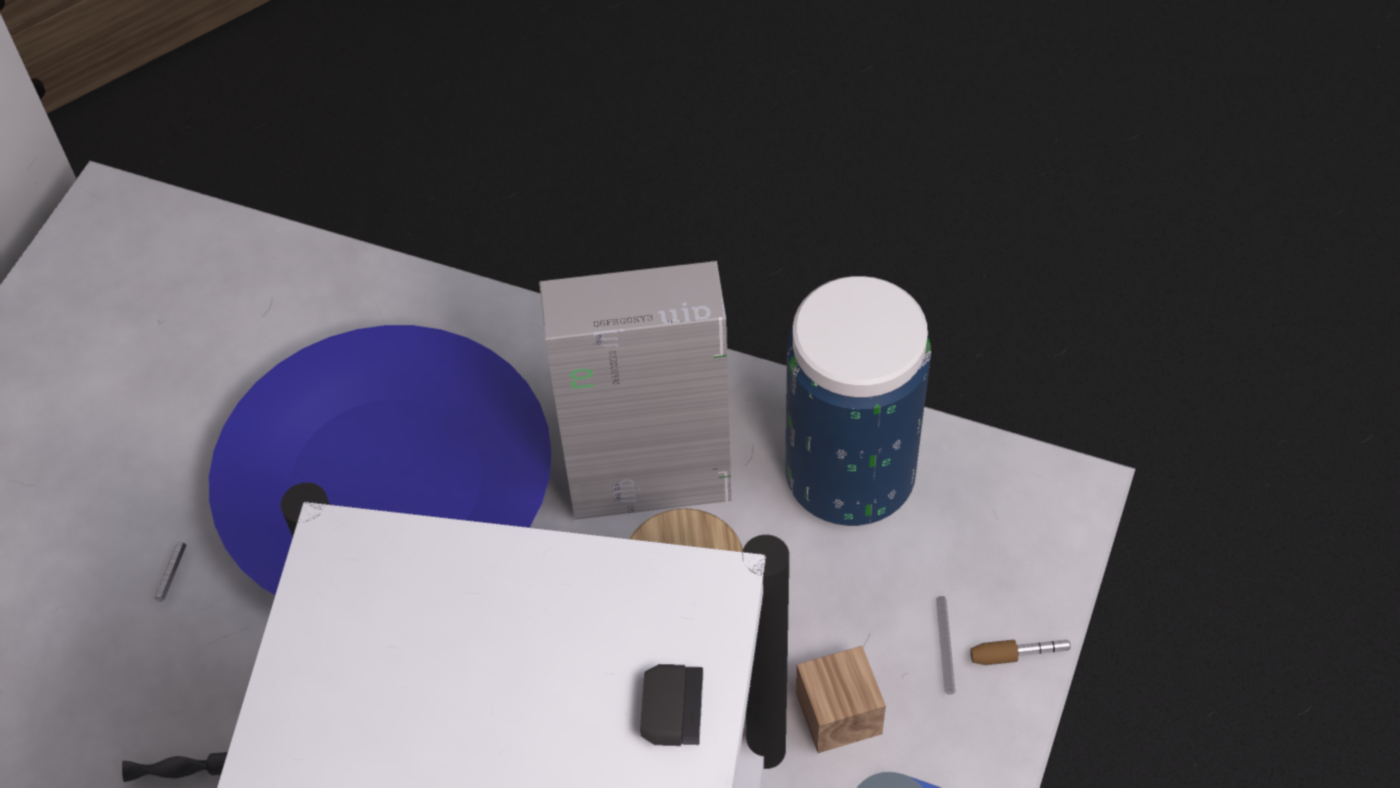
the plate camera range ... 1148 mm.
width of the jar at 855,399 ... 74 mm.
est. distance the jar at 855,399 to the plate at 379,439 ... 311 mm.
